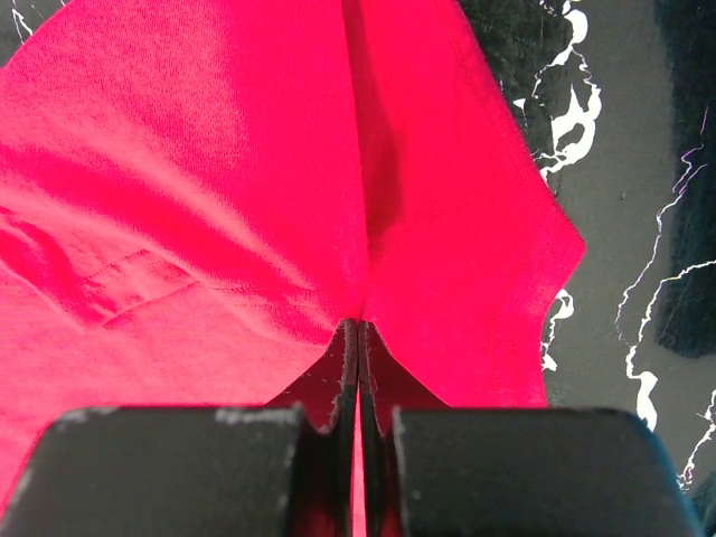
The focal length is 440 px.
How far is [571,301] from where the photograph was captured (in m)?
0.185

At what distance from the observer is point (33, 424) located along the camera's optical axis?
0.753 ft

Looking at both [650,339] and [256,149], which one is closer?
[256,149]

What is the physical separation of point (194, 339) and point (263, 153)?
9.4cm

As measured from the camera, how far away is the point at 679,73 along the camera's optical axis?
0.478 ft

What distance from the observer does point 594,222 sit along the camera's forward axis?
0.556 ft

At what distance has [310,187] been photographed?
0.165m

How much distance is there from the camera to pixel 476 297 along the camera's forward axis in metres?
0.184

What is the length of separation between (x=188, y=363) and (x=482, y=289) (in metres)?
0.139

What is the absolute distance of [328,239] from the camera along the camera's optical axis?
172 mm

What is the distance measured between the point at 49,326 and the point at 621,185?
252 millimetres

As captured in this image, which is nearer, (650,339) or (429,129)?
(429,129)

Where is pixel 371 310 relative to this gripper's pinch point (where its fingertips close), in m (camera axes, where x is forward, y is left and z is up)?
(0.038, -0.006, 0.004)

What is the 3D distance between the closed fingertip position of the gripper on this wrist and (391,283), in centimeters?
3.9

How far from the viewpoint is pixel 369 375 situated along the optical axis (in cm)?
9.6

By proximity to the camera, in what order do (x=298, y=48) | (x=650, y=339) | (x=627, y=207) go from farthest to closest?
1. (x=650, y=339)
2. (x=627, y=207)
3. (x=298, y=48)

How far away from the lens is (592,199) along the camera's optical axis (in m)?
0.166

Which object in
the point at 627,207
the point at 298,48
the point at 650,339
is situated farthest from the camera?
the point at 650,339

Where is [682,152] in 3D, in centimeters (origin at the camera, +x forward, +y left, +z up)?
(15.7, -11.6, 4.4)

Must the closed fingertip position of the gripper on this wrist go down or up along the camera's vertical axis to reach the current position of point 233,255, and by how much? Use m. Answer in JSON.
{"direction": "up", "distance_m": 0.026}

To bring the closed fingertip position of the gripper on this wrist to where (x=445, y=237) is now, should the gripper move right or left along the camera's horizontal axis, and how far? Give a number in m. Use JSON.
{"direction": "right", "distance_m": 0.035}

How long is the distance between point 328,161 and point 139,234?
8.2cm

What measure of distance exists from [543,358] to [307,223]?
0.122 m

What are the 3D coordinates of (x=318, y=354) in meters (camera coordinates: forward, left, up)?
(0.201, 0.020, -0.037)

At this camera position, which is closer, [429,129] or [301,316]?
[429,129]

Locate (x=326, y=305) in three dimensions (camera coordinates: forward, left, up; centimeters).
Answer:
(18.1, 1.5, -1.3)

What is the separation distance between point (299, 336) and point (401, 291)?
4.8 centimetres
